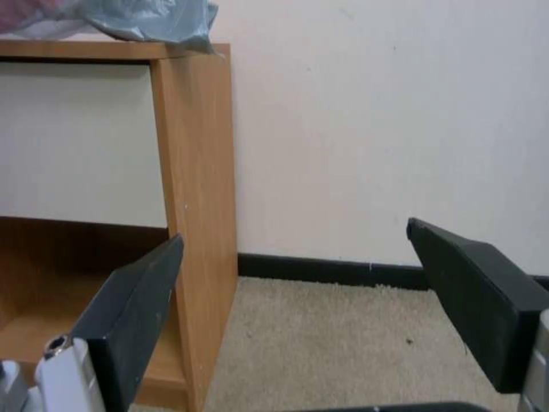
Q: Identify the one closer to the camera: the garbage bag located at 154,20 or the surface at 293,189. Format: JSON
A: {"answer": "garbage bag located at 154,20"}
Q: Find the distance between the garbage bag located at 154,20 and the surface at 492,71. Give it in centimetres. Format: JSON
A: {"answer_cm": 67.3}
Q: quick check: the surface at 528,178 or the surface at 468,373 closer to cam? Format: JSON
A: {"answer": "surface at 468,373"}
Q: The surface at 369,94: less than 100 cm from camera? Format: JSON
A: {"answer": true}
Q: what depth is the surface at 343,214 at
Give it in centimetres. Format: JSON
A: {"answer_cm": 72.7}
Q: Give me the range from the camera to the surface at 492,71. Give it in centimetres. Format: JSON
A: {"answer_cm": 59.5}
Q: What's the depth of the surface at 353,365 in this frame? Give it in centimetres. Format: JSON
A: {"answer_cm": 57.5}
